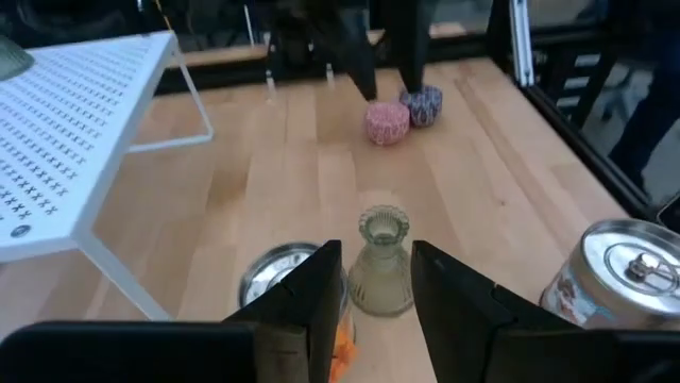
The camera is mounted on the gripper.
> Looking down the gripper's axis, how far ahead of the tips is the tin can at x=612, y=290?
about 9.9 centimeters
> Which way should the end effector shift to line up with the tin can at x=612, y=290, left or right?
right
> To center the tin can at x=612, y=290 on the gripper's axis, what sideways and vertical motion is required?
right: 17.3 centimeters, down: 8.4 centimeters
